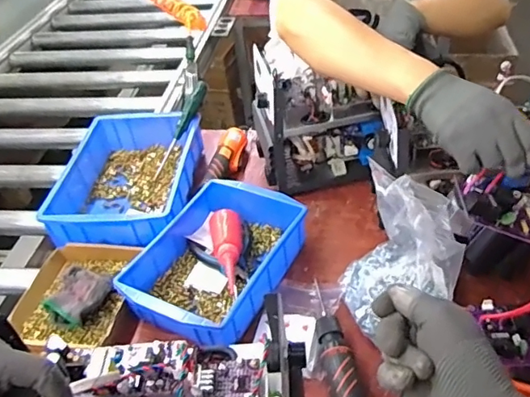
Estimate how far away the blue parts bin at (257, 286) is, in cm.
73.8
